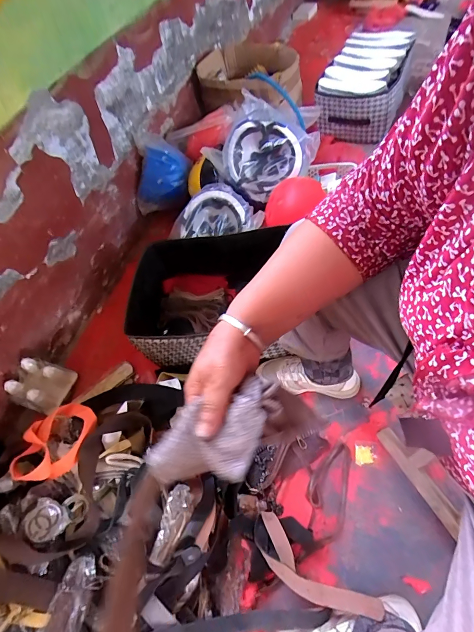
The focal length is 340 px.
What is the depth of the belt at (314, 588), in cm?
57.2
